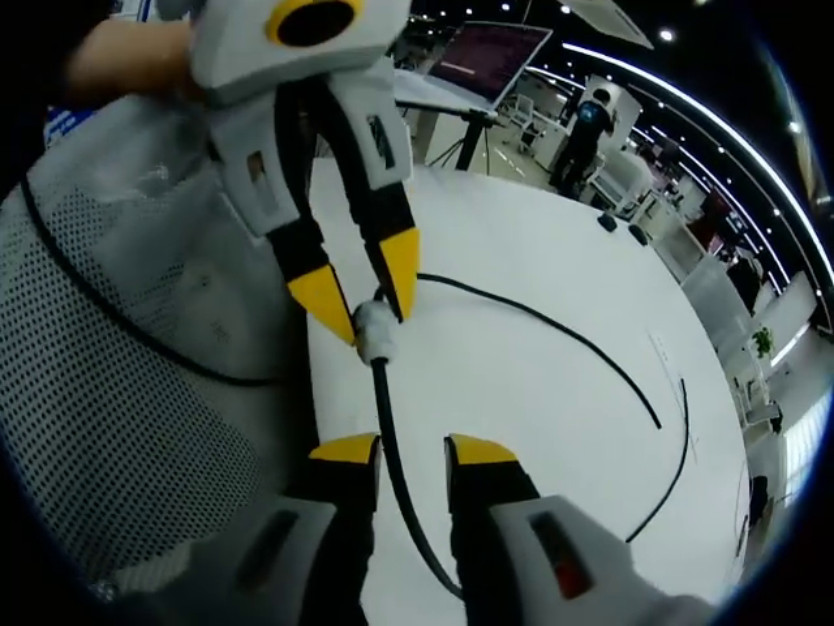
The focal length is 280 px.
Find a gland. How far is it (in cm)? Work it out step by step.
Location: (372, 326)
Edges: (355, 333), (395, 330)
Apparent size = √((395 - 355)² + (333 - 330)²) = 40 px
Real size ≈ 1.9 cm
Depth = focal length × real size / apparent size = 280 × 1.9 / 40 = 13.3 cm
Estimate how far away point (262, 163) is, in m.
0.08
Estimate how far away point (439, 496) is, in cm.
18.0
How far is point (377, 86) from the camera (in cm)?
8.8
